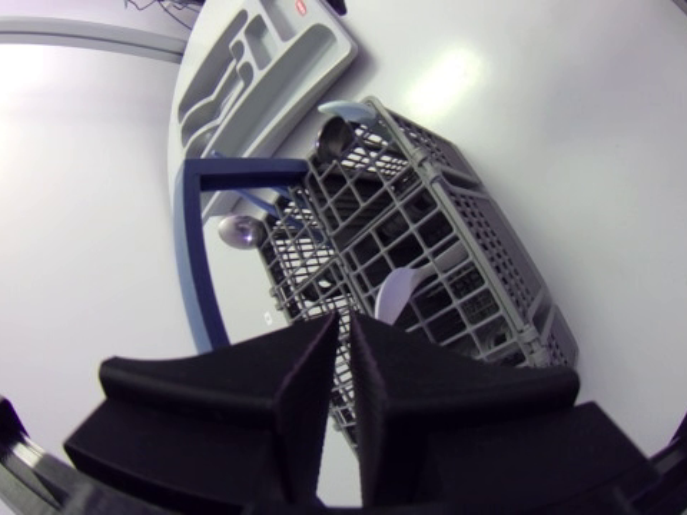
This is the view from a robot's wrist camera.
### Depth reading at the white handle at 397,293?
6.1 inches

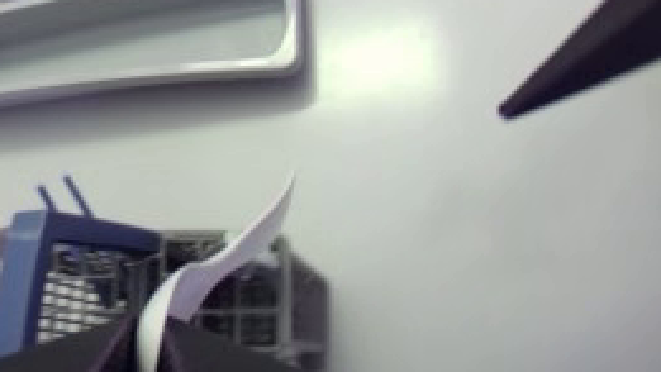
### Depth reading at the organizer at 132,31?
17.7 inches

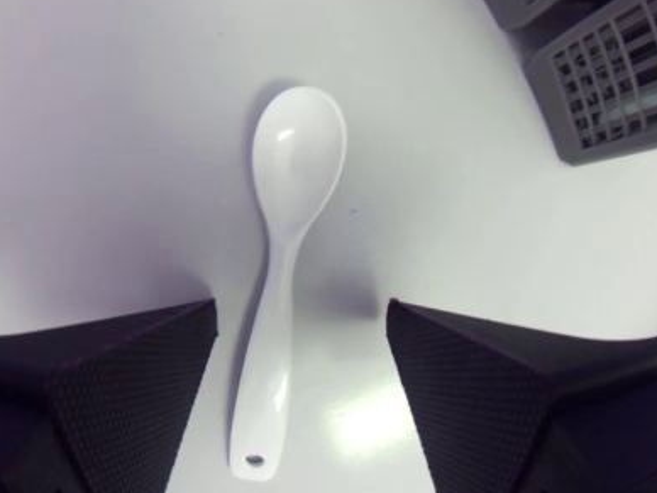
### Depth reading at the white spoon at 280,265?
4.7 inches

